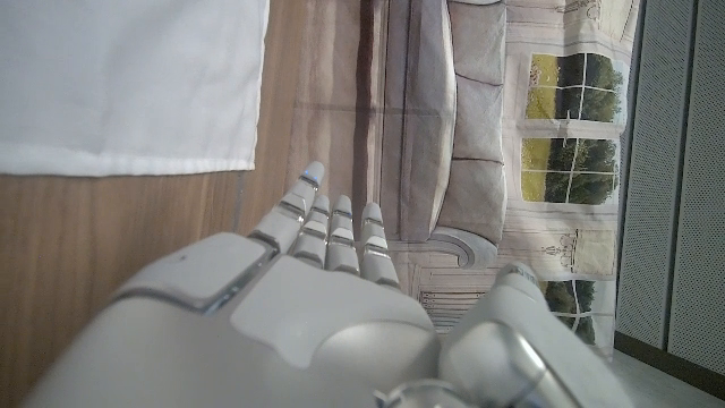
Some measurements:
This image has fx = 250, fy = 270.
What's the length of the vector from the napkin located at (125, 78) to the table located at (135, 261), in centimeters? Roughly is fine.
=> Looks like 11 centimeters.
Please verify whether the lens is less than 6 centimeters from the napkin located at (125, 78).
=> no
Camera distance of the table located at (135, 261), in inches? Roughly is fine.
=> I'd say 7 inches.
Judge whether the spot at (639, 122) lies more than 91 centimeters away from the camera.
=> yes
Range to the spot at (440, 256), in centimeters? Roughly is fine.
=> It's about 63 centimeters away.
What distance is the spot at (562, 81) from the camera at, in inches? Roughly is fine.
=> About 25 inches from the camera.
